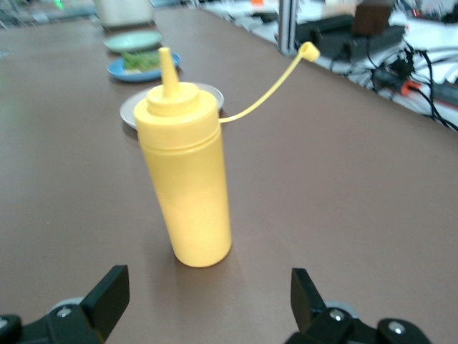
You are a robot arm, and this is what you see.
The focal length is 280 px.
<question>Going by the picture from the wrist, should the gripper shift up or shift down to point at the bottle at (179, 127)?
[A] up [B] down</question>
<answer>[A] up</answer>
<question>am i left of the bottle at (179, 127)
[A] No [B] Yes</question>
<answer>[A] No</answer>
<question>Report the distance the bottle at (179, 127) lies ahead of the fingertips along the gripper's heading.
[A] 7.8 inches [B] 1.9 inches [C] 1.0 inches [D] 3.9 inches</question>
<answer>[C] 1.0 inches</answer>
